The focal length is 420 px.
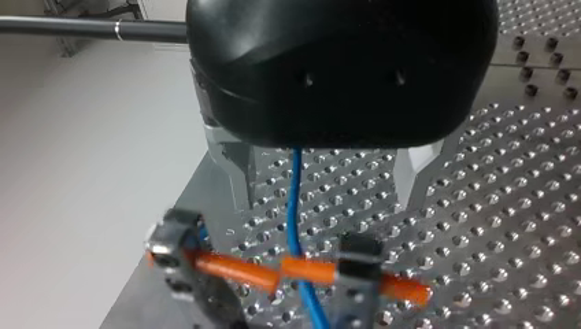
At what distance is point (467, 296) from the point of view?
228 mm

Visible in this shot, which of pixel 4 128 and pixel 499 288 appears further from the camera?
pixel 4 128

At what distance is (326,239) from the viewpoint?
0.258 metres

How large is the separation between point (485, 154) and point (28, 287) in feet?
4.059

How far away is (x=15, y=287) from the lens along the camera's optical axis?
1135mm

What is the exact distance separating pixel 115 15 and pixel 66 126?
790mm

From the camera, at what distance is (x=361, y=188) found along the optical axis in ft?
0.951

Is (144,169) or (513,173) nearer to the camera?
(513,173)

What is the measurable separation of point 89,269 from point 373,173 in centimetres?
109.7

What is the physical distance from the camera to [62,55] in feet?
6.670

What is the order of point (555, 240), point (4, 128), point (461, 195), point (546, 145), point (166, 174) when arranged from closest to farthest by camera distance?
1. point (555, 240)
2. point (461, 195)
3. point (546, 145)
4. point (166, 174)
5. point (4, 128)

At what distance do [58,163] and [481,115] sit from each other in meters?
1.509

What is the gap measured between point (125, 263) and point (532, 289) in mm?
1132

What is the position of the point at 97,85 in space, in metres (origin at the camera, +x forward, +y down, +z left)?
(1.809, -0.397, 0.853)

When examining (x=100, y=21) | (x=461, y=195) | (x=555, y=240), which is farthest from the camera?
(x=100, y=21)

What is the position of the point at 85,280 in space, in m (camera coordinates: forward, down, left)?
(1.140, 0.281, 0.571)

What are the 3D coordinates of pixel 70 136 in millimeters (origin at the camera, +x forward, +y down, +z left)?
(1583, -155, 850)

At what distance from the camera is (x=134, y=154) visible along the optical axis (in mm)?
1487

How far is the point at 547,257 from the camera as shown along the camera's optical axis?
243 mm

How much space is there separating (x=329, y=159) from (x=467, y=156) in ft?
0.334

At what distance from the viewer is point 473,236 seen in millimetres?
257

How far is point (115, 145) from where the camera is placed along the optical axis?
1524 mm

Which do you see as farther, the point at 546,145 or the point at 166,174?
the point at 166,174
